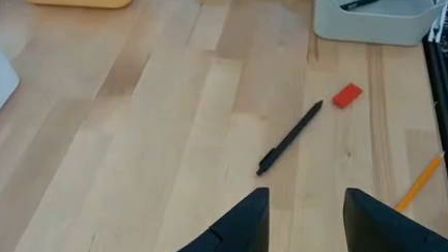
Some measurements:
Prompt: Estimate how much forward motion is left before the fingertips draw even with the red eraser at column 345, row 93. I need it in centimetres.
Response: In the gripper's forward direction, the gap from the tips to the red eraser at column 345, row 93 measures 38.4 cm.

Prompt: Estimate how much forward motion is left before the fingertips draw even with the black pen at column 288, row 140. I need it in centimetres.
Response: In the gripper's forward direction, the gap from the tips to the black pen at column 288, row 140 measures 31.4 cm.

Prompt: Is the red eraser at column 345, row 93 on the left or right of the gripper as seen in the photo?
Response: With the gripper as reference, the red eraser at column 345, row 93 sits to the right.

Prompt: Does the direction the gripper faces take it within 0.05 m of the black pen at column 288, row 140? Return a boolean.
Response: False

